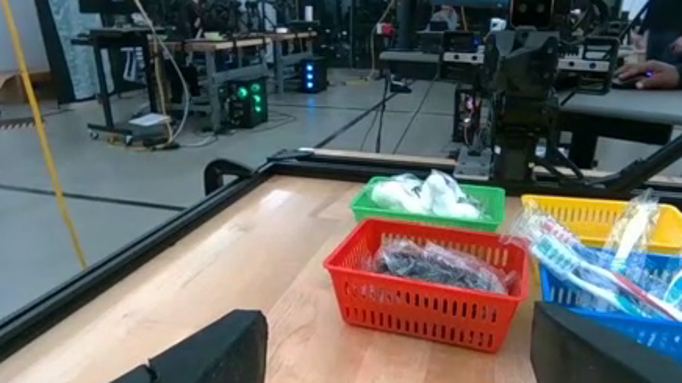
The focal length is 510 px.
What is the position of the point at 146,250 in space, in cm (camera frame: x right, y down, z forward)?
(-20.0, 6.2, 52.0)

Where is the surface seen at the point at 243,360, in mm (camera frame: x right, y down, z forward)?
(-17, 29, 86)

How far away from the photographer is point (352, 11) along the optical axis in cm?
524.1

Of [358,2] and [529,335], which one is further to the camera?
[358,2]

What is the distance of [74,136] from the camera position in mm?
4579

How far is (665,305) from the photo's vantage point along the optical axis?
0.36 metres

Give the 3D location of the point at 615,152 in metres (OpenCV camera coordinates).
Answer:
(0.590, -0.083, 1.083)

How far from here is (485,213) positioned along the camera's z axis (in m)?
0.52

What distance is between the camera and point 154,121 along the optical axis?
4.46 m

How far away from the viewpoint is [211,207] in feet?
2.10

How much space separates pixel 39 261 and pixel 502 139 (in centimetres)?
234.2

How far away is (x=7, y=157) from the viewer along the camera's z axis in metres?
4.02

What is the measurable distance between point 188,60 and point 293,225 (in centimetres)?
434.5

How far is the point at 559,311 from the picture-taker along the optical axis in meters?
0.10

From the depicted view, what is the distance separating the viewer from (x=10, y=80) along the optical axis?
529.3cm

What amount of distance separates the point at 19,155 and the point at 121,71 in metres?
1.24

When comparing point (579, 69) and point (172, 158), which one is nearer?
point (579, 69)

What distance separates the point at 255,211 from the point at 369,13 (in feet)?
16.36

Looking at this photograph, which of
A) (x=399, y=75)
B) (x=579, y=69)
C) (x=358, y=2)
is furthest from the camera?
(x=358, y=2)

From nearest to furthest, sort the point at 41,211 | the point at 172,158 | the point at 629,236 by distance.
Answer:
1. the point at 629,236
2. the point at 41,211
3. the point at 172,158

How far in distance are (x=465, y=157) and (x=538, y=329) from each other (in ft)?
2.43

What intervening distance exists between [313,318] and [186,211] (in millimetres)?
265

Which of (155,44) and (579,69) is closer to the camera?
(579,69)
